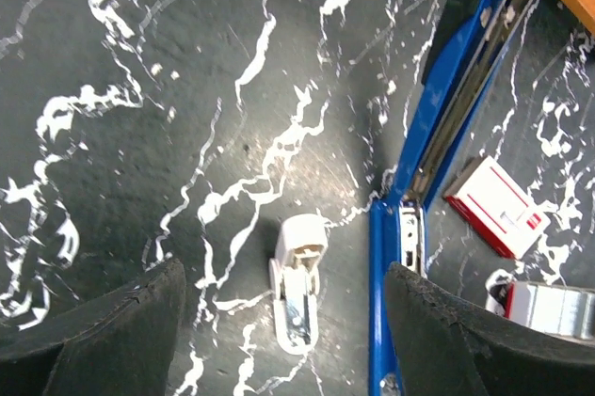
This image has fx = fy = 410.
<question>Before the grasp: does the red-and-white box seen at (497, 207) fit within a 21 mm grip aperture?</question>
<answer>no</answer>
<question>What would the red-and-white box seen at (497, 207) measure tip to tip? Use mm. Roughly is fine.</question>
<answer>72 mm</answer>
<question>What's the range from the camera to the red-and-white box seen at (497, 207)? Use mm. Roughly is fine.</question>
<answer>280 mm</answer>
